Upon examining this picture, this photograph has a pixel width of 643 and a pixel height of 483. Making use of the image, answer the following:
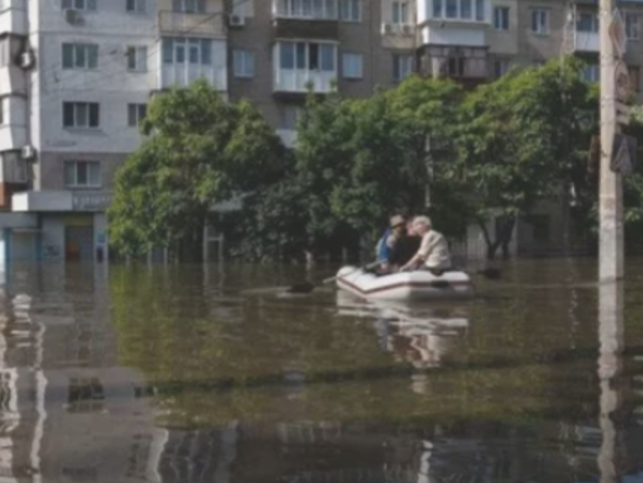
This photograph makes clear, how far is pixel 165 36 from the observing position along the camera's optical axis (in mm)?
54278

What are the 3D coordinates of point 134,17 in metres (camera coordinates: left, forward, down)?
(10.18, 54.70, -12.18)

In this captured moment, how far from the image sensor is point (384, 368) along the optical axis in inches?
376

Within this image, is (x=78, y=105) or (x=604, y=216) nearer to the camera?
(x=604, y=216)

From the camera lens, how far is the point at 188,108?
146 feet

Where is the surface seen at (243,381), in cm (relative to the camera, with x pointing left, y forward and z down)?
(67, 867, 121)

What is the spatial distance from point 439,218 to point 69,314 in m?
31.1

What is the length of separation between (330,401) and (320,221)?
35.7 m

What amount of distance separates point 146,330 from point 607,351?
6.05 meters

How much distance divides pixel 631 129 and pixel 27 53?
103 feet

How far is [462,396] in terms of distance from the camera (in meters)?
7.88

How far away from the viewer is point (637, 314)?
51.1 ft

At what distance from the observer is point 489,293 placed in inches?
836

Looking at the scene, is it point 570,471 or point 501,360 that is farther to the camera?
point 501,360

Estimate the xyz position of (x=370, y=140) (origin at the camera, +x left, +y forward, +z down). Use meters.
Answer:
(-2.07, 43.24, -4.28)

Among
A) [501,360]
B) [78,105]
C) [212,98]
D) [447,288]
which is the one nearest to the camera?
[501,360]

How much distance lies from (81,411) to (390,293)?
424 inches

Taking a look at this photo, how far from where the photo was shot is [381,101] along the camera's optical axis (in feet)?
151

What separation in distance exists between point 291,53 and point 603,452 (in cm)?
5200

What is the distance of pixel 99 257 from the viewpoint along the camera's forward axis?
54183 millimetres

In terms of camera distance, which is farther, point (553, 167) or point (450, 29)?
point (450, 29)

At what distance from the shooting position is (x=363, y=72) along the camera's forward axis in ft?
193

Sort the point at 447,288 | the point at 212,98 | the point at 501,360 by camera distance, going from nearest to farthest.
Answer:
1. the point at 501,360
2. the point at 447,288
3. the point at 212,98
